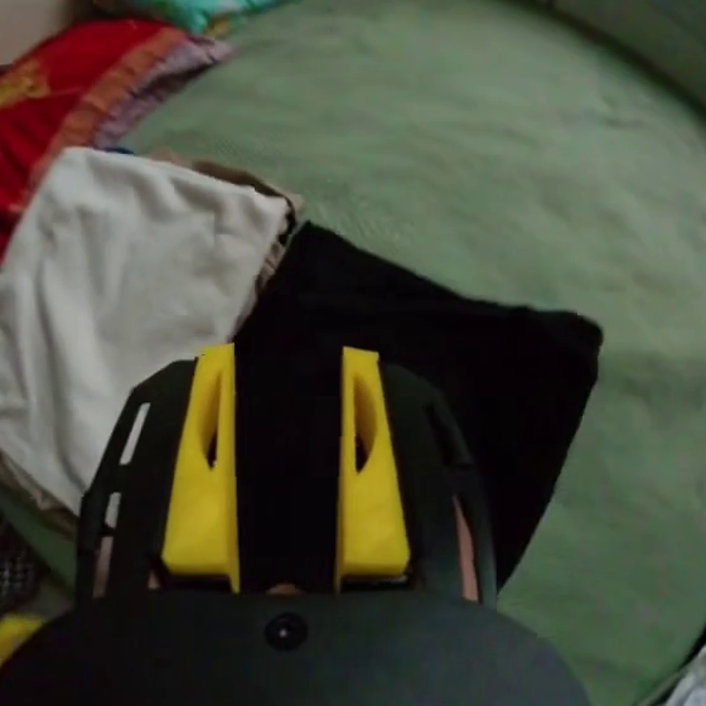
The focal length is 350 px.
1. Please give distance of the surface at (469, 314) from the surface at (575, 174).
about 334 mm
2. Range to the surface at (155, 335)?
about 270 mm
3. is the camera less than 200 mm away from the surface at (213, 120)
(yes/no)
no
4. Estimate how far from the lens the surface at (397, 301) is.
about 343 mm
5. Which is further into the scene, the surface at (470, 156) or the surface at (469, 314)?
the surface at (470, 156)
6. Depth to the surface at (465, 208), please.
about 395 mm
